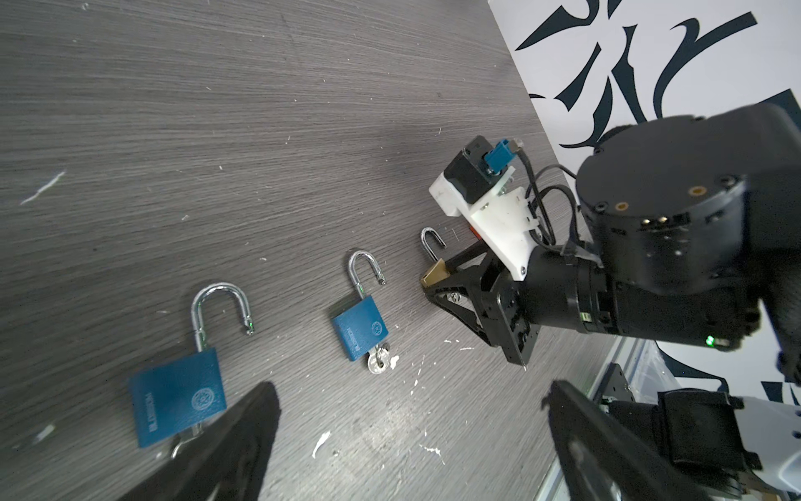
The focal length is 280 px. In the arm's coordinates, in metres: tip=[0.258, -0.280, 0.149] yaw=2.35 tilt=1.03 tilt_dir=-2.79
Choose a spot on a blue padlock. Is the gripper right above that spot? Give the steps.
Blue padlock: at (360, 326)
Spot straight below the gripper: (296, 388)
Offset right in the picture ≈ 0.037 m
Offset up in the picture ≈ 0.041 m
Picture right, in the arm's axes = (cos(yaw), sin(yaw)) = (cos(2.35), sin(2.35)) = (-0.703, 0.711)
Picture up, in the arm's axes = (-sin(yaw), cos(yaw)) = (-0.711, -0.703)
Move = offset right × picture right + offset up × picture up = 0.037 × (-0.703, 0.711) + 0.041 × (-0.711, -0.703) = (-0.055, -0.003) m
Goal = tip + move = (0.258, -0.280) + (-0.055, -0.003) = (0.203, -0.283) m
Length of the move = √((-0.055)² + (-0.003)²) = 0.055 m
Lined up (within 0.02 m)? 0.055 ≥ 0.02, so no
